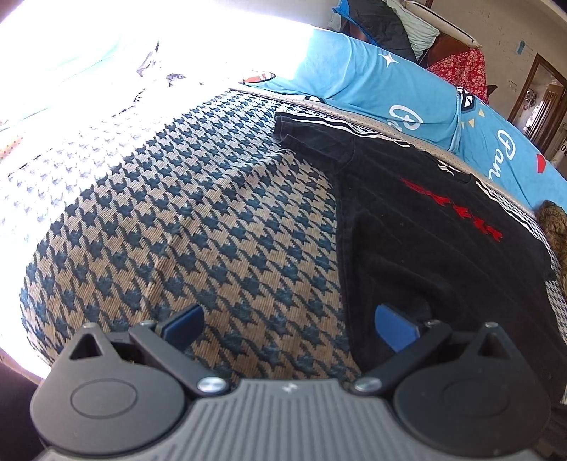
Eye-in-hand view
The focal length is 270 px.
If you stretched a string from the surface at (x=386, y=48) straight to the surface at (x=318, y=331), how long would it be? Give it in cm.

140.3 centimetres

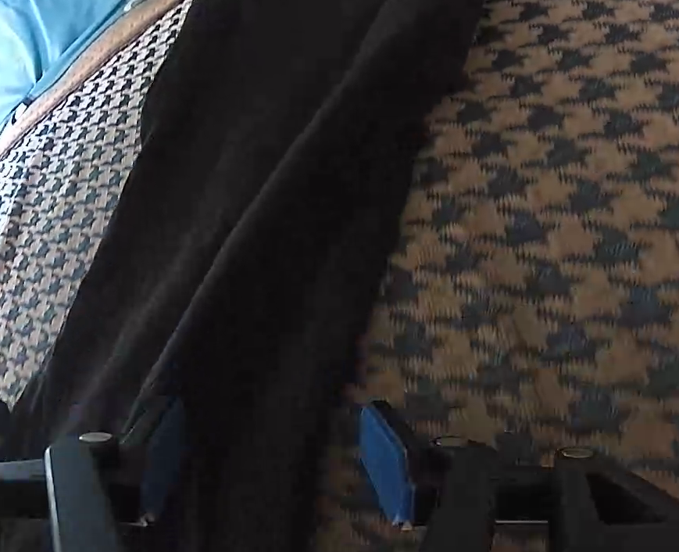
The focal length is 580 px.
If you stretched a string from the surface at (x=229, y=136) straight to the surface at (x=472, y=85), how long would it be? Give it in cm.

12.7 centimetres

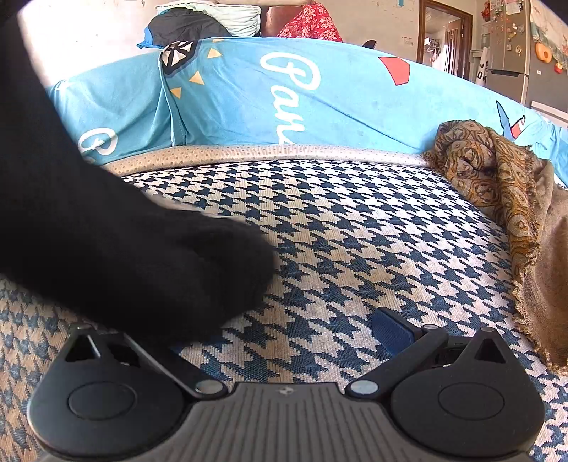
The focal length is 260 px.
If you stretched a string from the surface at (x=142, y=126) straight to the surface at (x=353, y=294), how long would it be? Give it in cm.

33.1 centimetres

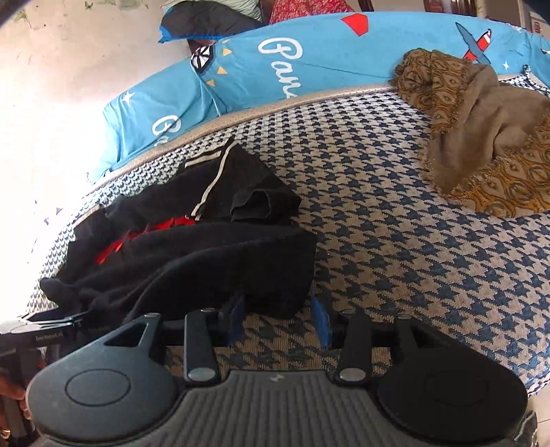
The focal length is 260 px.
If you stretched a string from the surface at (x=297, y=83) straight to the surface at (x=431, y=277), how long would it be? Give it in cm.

43.8 centimetres

